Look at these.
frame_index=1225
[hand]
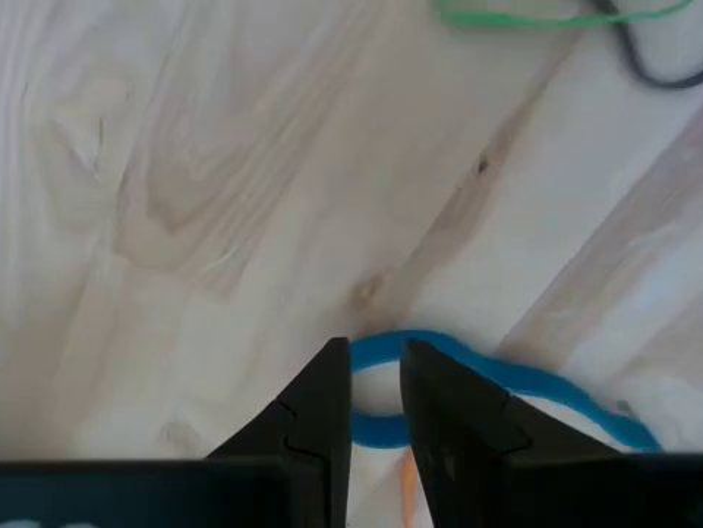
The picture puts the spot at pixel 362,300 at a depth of 6.8 inches.
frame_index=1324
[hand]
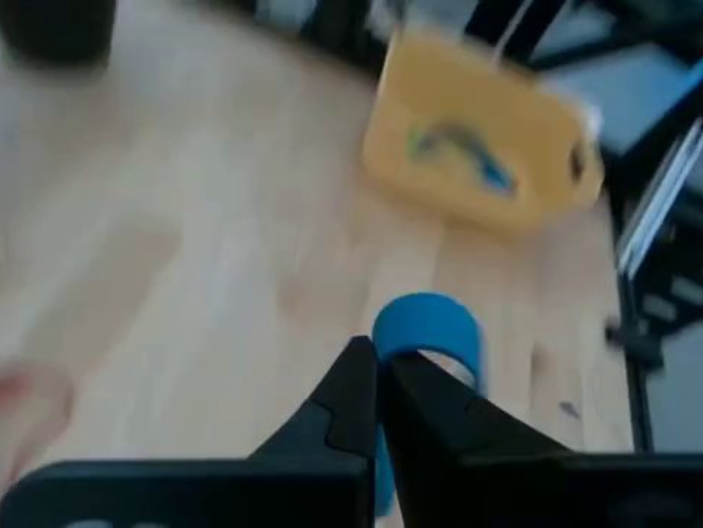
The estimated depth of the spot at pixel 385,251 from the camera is 15.5 inches.
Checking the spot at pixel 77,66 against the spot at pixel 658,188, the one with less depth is the spot at pixel 77,66.
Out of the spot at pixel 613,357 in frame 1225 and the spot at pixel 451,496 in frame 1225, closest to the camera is the spot at pixel 451,496 in frame 1225.
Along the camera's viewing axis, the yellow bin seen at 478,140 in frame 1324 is 19.9 inches out.
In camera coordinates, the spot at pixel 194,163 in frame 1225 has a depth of 5.8 inches.
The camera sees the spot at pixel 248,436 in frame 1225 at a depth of 2.5 inches.
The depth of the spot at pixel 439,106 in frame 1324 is 19.3 inches.
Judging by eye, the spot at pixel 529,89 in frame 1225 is 5.7 inches from the camera.
